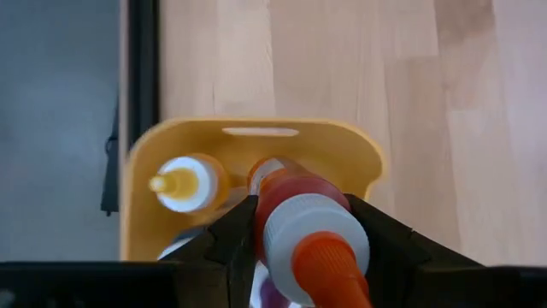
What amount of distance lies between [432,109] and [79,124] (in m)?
1.305

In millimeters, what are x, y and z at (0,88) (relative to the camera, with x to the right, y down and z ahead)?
(-1178, -291, 1173)

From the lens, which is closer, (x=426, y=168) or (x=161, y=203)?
(x=161, y=203)

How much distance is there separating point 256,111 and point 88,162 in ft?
3.768

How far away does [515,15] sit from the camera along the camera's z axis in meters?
0.230

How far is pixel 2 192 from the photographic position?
1.118m

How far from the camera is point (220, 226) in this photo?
75 mm

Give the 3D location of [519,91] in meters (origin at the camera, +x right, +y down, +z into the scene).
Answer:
(0.199, -0.053, 0.224)

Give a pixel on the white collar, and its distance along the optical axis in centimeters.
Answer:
[294, 213], 7.0 centimeters

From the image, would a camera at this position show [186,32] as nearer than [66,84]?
Yes

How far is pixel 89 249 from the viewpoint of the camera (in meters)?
1.066

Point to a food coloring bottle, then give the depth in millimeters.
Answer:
(309, 230), 69 millimeters

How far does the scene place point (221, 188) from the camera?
0.485ft

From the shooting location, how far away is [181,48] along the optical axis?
24.3cm

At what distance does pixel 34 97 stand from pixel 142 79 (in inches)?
51.77

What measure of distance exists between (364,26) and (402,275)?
22.8 centimetres

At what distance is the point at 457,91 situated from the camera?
0.744 feet

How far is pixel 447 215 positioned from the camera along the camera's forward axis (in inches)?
8.57

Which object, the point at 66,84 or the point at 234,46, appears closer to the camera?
the point at 234,46
